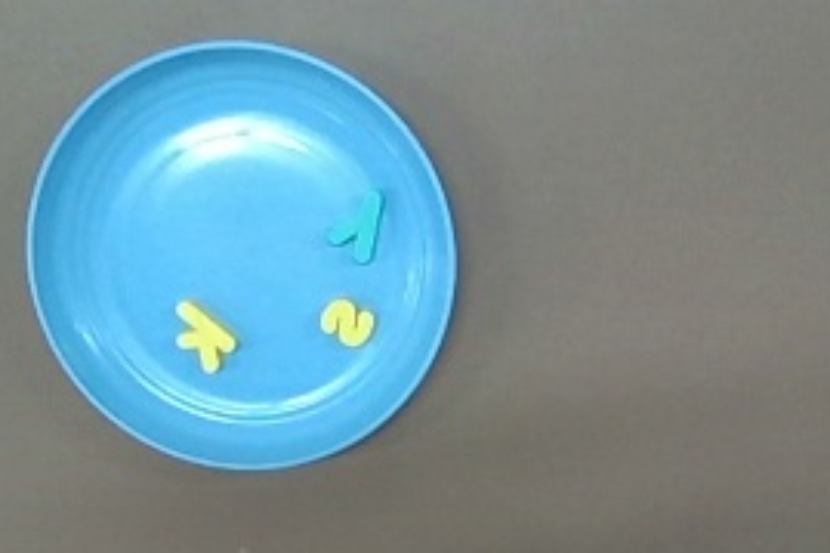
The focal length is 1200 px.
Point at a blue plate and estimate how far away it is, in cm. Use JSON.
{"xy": [242, 214], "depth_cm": 56.3}
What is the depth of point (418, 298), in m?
0.568
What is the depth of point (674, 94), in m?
0.564
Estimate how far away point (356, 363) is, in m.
0.580
